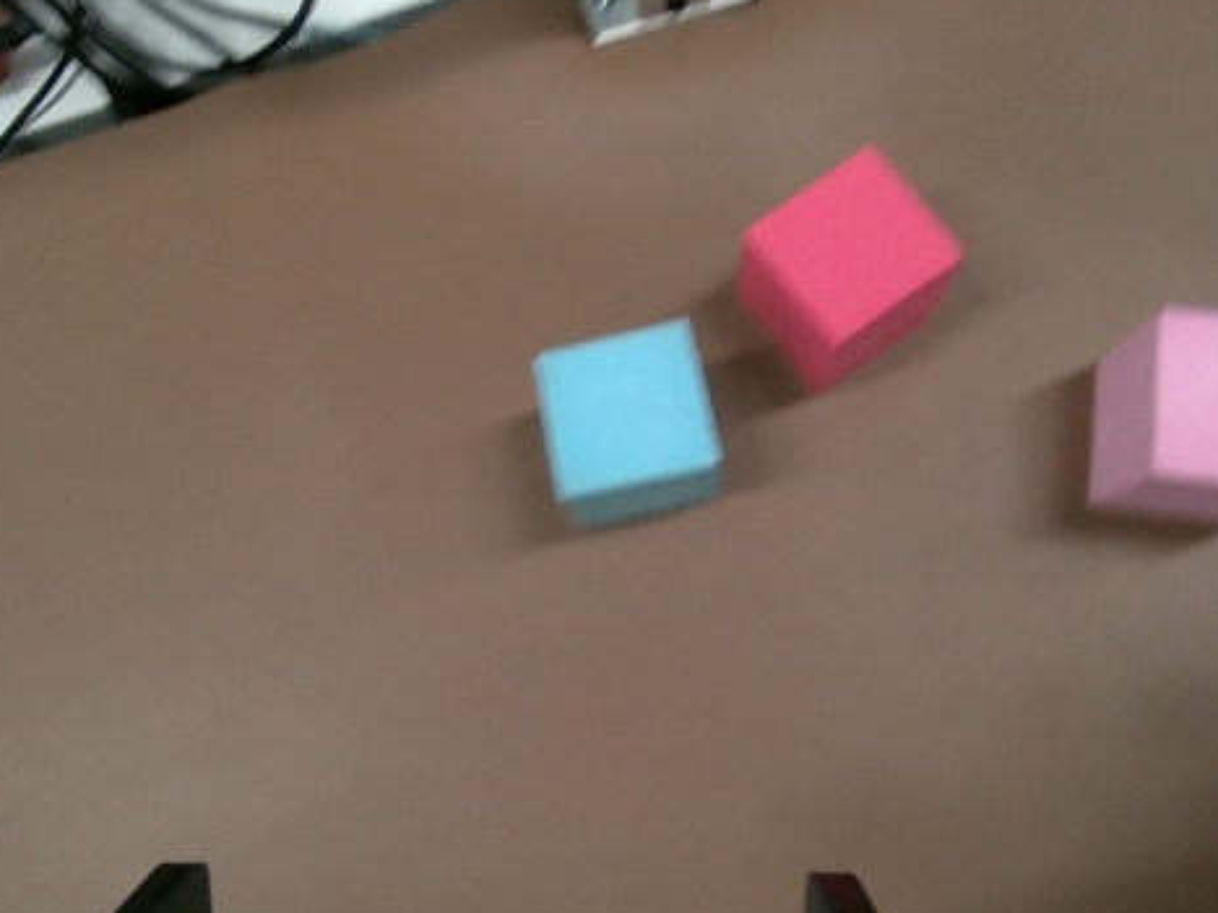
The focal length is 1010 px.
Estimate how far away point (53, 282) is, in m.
0.494
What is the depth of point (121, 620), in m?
0.458
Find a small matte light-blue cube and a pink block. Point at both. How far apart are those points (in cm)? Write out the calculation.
Small matte light-blue cube: pixel (625, 399), depth ≈ 38.7 cm
Pink block: pixel (852, 264), depth ≈ 38.6 cm
Offset across the image ≈ 10.1 cm
Depth offset = 38.7 - 38.6 = 0.1 cm
Straight-line distance = sqrt(offset across the image^2 + depth offset^2) = sqrt(10.1^2 + 0.1^2) = 10.1 cm
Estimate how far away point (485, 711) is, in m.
0.432
